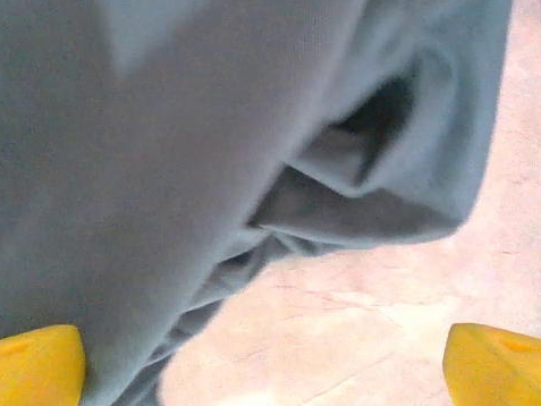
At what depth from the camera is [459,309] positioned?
1.159ft

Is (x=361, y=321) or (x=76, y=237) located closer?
(x=76, y=237)

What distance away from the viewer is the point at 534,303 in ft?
1.358

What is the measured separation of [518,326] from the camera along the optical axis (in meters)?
0.393

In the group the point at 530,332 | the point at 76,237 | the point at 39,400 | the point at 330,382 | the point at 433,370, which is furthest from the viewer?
the point at 530,332

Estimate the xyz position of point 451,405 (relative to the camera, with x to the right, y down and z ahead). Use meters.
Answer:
(0.132, 0.146, 0.330)

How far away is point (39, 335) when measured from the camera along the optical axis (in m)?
0.085

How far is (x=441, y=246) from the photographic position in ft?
1.158

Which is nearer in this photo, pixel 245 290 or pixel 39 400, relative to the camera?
pixel 39 400

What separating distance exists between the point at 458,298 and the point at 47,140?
32.3cm

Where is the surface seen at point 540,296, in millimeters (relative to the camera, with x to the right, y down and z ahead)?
(252, 87, 421)

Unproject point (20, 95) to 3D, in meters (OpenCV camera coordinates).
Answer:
(-0.077, -0.033, 0.133)

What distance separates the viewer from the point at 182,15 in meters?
0.129

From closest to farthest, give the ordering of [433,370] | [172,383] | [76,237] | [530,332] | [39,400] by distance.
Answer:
1. [39,400]
2. [76,237]
3. [172,383]
4. [433,370]
5. [530,332]

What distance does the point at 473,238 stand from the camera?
37.7cm

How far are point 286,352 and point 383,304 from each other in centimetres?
8.5

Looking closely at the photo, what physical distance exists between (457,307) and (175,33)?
31.2 cm

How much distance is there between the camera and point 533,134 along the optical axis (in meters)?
0.466

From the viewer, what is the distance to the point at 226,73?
0.425 feet

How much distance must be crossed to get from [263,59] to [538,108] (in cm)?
46.5

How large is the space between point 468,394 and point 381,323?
22.4 cm

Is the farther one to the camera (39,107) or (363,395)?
(363,395)

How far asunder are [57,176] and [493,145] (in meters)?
0.400
